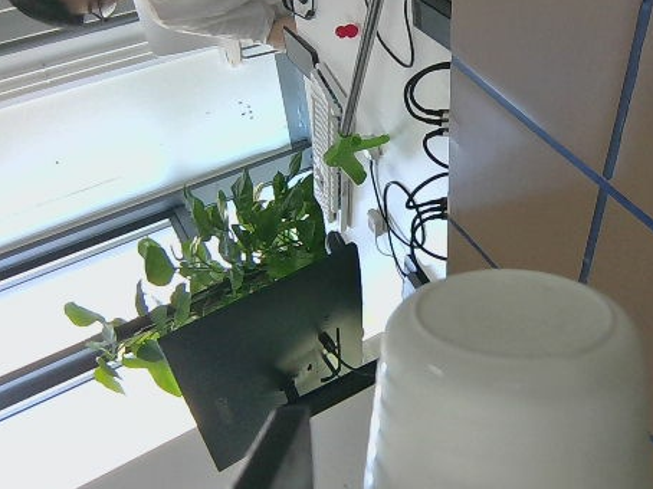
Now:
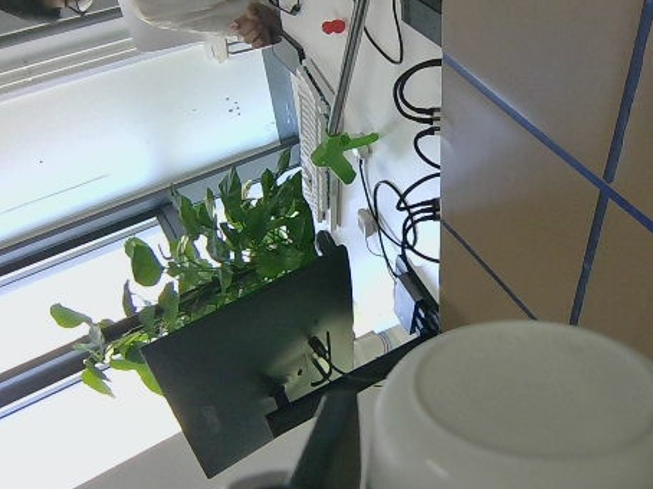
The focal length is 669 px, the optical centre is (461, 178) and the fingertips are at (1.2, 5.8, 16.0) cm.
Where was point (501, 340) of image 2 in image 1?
[488, 283]
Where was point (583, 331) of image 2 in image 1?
[558, 279]
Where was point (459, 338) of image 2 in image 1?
[454, 281]
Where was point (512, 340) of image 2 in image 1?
[498, 283]
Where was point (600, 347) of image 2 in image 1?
[569, 288]
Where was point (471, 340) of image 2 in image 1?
[463, 282]
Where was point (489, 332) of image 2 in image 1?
[479, 278]
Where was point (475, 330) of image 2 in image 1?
[467, 275]
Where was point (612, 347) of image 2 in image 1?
[579, 288]
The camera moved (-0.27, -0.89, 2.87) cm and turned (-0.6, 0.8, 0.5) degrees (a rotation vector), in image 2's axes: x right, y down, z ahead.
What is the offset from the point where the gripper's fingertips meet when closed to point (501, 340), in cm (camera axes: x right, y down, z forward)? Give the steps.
Match in image 1: (488, 283)
Lens distortion: small
Corrected for the turn = (488, 283) rotated by (0.6, -0.8, -0.5) degrees = (479, 276)
Shift in y = 276 − 340 = -64 px
Pixels from centre = 276 − 178 = 98 px
Depth = (focal length × move down − pixels from centre × move ahead) ÷ shift = (669 × (-0.89) − 98 × 2.87) ÷ (-64) = (-595.41 − 281.26) ÷ (-64) = -876.67 ÷ (-64) = 13.7 cm
Right of the camera = (x − centre x) × depth ÷ focal length = (501 − 461) × 13.7 ÷ 669 = 0.8 cm
Down from the camera = (y − centre y) × depth ÷ focal length = (340 − 178) × 13.7 ÷ 669 = 3.3 cm
From the fingertips = (right, down, depth) − fingertips = (0.8, 3.3, 13.7) − (1.2, 5.8, 16.0) = (-0.4, -2.5, -2.3) cm
If I closed now, would that point be between the fingertips? no
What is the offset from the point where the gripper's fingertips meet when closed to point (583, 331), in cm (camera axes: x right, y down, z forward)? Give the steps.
Match in image 1: (558, 279)
Lens distortion: small
Corrected for the turn = (558, 279) rotated by (0.6, -0.8, -0.5) degrees = (549, 271)
Shift in y = 271 − 331 = -60 px
Pixels from centre = 271 − 178 = 93 px
Depth = (focal length × move down − pixels from centre × move ahead) ÷ shift = (669 × (-0.89) − 93 × 2.87) ÷ (-60) = (-595.41 − 266.91) ÷ (-60) = -862.32 ÷ (-60) = 14.4 cm
Right of the camera = (x − centre x) × depth ÷ focal length = (583 − 461) × 14.4 ÷ 669 = 2.6 cm
Down from the camera = (y − centre y) × depth ÷ focal length = (331 − 178) × 14.4 ÷ 669 = 3.3 cm
From the fingertips = (right, down, depth) − fingertips = (2.6, 3.3, 14.4) − (1.2, 5.8, 16.0) = (1.4, -2.5, -1.6) cm
If I closed now, would that point be between the fingertips? no
